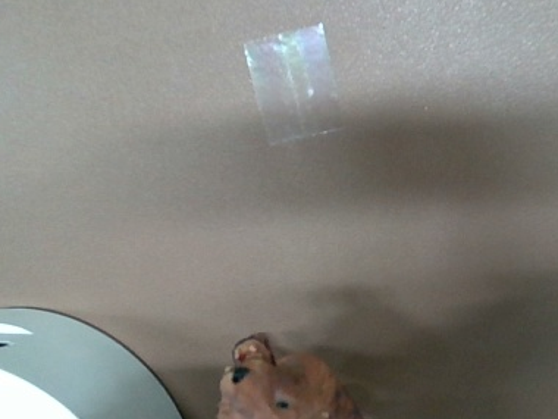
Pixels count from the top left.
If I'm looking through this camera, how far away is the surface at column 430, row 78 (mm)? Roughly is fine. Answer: 155
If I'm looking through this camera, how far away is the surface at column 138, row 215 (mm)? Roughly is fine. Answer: 186
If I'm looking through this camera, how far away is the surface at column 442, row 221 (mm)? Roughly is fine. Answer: 162
